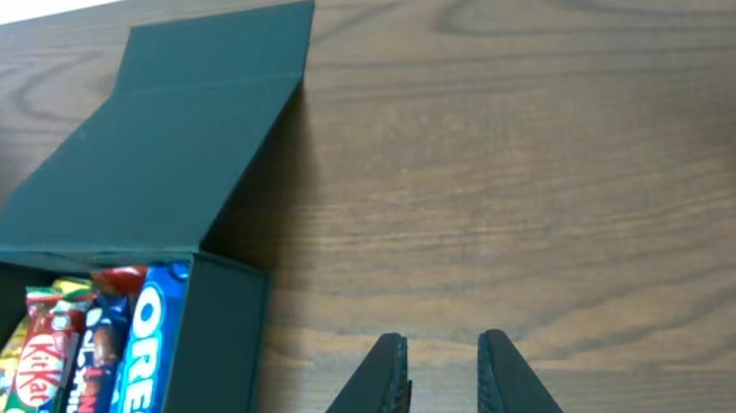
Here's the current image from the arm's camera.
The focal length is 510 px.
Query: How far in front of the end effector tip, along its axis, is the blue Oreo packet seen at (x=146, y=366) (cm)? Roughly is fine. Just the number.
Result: 14
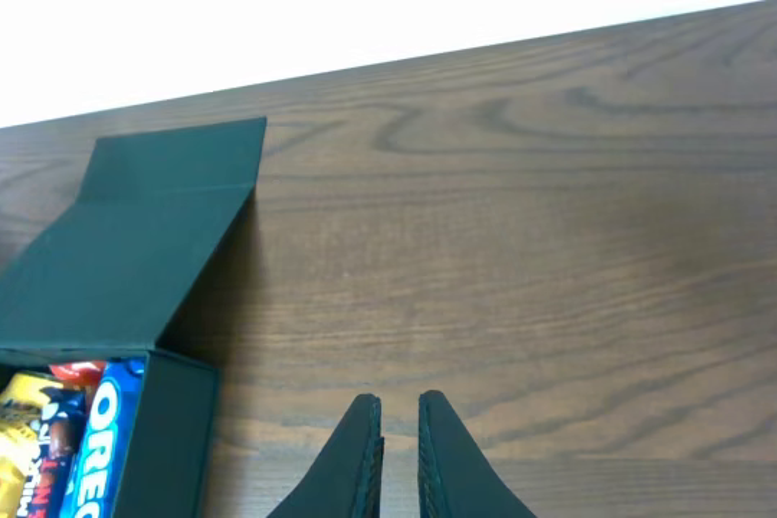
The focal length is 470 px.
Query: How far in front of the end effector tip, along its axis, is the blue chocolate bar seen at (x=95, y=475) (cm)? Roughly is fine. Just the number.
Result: 12
